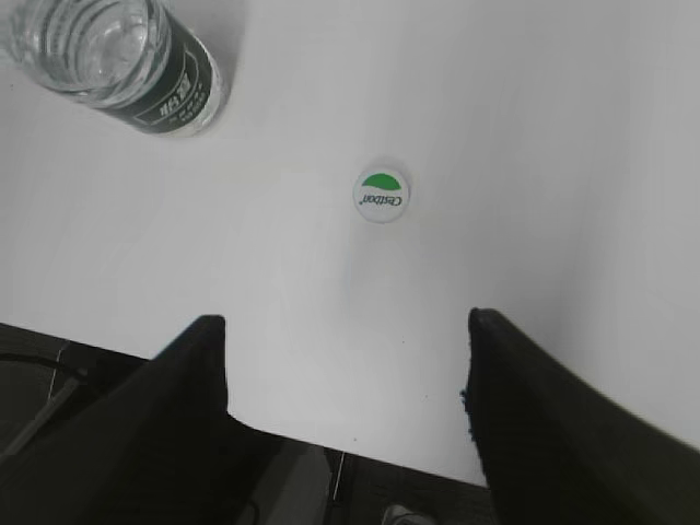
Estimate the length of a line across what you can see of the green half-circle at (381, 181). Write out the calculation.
True span ≈ 1.8 cm
Opposite edges: (364, 181), (397, 181)
Apparent span = 397 − 364 = 33 px
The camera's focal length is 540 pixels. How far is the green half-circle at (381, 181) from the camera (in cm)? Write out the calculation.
Distance from the camera = focal length × true span ÷ apparent span = 540 × 1.8 ÷ 33 = 29.5 cm
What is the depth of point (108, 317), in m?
0.32
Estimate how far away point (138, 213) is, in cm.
32.1
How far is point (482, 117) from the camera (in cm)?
30.4
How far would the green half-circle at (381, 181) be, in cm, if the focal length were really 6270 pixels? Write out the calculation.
Distance from the camera = focal length × true span ÷ apparent span = 6270 × 1.8 ÷ 33 = 342.0 cm
